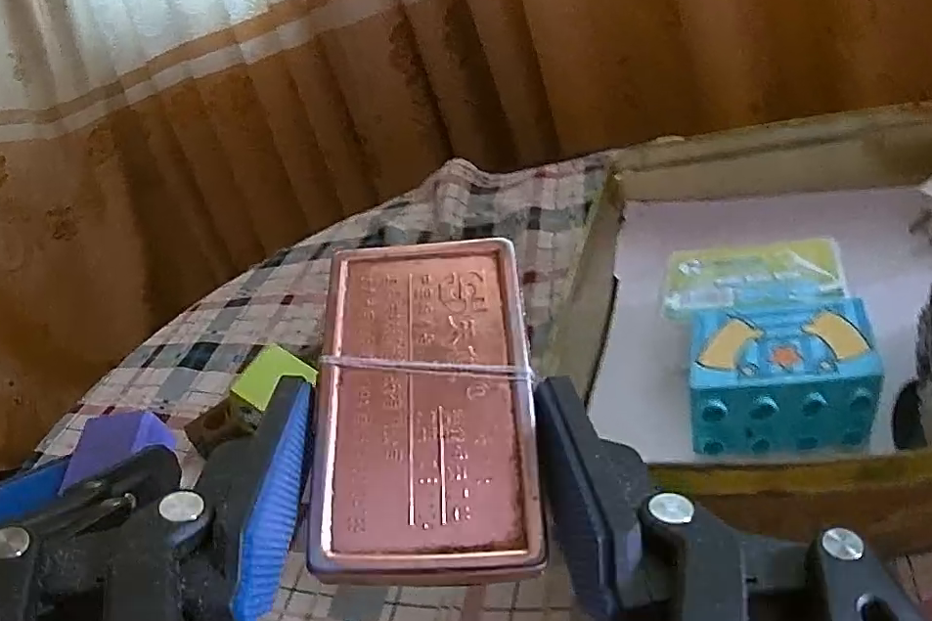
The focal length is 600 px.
From the camera's spot, on which side of the teal toy block at (786, 390) should I tell someone to look for the purple block at (116, 439), left or right?
A) left
B) right
A

If the purple block at (116, 439) is nudged a bit to the left in the camera view, does the horizontal gap between it and the green card at (757, 272) shrink?
A) no
B) yes
A

In which direction, left or right, would the green card at (757, 272) travel across the frame if it were taken away from the middle?
A) right
B) left
A

